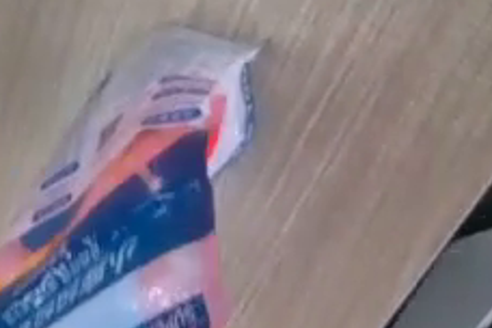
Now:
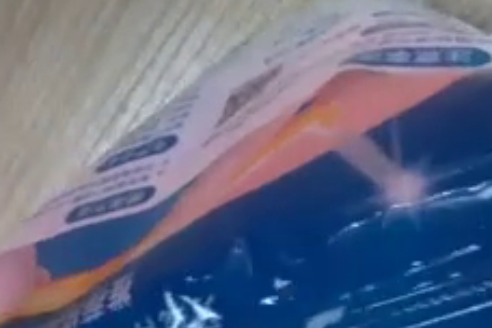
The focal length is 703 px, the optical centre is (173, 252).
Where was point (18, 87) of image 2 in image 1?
out of view
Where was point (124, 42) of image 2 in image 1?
[14, 86]
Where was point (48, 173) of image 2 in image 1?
out of view
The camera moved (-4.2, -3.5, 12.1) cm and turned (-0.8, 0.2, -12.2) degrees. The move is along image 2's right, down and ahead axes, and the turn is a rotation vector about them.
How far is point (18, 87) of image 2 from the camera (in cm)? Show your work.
In image 1: out of view, so can't triangulate
Estimated depth: about 22.6 cm
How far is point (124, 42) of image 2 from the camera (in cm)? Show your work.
In image 1: (14, 86)
Lens distortion: small
Without the rotation = (14, 86) rotated by (0.8, -0.2, 12.2) degrees = (51, 45)
Parallax in x = 51 - 124 = -73 px
Pixels from centre = 51 - 173 = -122 px
Depth = (focal length * move right - pixels from centre * move ahead) / parallax = (703 * (-4.2) - (-122) * 12.1) / (-73) = (-2952.6 - (-1476.2)) / (-73) = -1476.4 / (-73) = 20.2 cm
